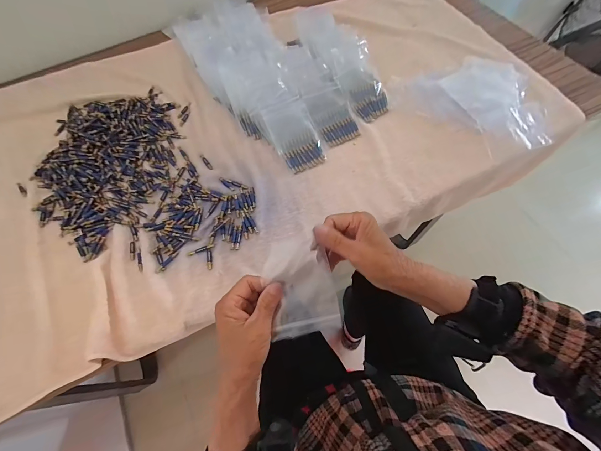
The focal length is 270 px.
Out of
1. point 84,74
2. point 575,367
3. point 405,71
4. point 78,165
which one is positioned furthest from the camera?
point 84,74

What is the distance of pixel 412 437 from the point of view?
0.747ft

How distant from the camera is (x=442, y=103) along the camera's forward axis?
491mm

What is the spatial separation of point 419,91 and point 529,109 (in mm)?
186

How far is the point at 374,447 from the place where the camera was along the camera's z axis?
0.778 feet

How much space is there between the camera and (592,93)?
1.621 ft

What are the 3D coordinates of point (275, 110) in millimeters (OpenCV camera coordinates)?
(-43, -196, 464)

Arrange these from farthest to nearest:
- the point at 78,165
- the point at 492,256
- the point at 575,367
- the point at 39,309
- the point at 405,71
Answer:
the point at 492,256 → the point at 405,71 → the point at 78,165 → the point at 39,309 → the point at 575,367

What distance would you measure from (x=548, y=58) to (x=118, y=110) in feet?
2.838

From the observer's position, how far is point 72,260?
0.412 m

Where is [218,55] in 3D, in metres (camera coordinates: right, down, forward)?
(-0.154, -0.321, 0.513)

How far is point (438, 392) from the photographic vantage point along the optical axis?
0.381 meters

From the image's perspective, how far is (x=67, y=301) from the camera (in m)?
0.384

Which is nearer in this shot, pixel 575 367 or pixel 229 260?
pixel 575 367

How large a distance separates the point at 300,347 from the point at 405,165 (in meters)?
0.450

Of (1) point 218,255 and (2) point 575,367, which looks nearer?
(2) point 575,367

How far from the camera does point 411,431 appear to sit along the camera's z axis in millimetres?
235

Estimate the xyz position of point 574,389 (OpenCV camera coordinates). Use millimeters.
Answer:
(270, 162, 267)

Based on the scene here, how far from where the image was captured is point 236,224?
420 millimetres

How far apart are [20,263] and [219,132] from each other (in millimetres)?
364

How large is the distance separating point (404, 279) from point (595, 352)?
0.190 m

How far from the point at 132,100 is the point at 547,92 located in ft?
2.620

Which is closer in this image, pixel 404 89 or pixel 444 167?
pixel 444 167
